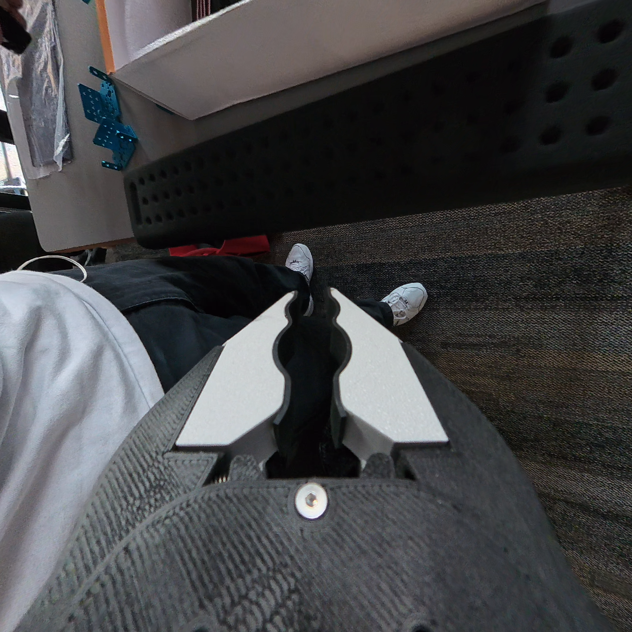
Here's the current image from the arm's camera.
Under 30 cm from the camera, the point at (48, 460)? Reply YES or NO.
YES.
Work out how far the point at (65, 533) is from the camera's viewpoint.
16 cm.
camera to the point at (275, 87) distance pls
25 cm.
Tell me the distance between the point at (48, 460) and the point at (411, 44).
38 cm.
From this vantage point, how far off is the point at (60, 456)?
17 cm.
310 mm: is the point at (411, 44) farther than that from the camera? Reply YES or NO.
NO.
